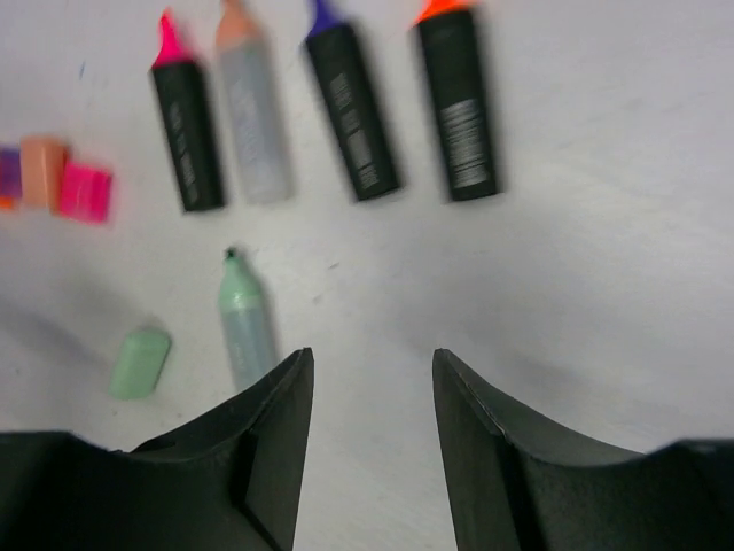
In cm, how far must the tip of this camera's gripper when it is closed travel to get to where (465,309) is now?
6.6

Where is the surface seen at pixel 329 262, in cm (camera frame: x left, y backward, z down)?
(2.2, -21.9, -1.0)

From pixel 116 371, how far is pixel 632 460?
26.5cm

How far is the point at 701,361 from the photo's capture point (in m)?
0.174

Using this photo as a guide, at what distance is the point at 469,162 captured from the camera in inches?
7.11

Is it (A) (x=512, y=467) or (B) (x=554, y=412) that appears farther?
(B) (x=554, y=412)

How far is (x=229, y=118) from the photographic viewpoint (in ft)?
0.734

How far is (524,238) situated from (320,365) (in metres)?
0.115

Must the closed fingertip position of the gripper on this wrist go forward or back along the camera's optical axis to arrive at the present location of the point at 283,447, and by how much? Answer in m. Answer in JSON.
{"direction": "back", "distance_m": 0.051}

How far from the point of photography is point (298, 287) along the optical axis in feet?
0.740

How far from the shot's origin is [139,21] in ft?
0.771

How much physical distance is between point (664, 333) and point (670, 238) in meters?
0.038

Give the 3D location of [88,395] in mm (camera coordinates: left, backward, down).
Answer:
(182, -283, 71)

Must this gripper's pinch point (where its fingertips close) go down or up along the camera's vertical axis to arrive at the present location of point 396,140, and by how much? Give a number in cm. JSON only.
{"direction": "up", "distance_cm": 8.1}

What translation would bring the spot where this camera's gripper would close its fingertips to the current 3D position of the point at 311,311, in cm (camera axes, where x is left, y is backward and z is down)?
(3.1, -7.6, -0.3)

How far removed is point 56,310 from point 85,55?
15.3 cm

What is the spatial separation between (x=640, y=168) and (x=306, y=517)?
23.1 centimetres

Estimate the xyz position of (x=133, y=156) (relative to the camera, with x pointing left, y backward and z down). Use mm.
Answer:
(134, -248, -70)

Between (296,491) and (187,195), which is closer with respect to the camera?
(296,491)

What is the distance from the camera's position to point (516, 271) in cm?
19.2

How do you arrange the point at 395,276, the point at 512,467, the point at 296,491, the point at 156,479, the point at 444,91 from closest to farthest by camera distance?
the point at 156,479 → the point at 512,467 → the point at 296,491 → the point at 444,91 → the point at 395,276

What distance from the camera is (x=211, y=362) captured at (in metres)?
0.249

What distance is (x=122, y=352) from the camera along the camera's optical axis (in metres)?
0.243

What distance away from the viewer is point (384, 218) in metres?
0.207

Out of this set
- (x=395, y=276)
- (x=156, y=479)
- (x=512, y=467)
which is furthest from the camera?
(x=395, y=276)

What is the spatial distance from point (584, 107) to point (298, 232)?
0.136 meters
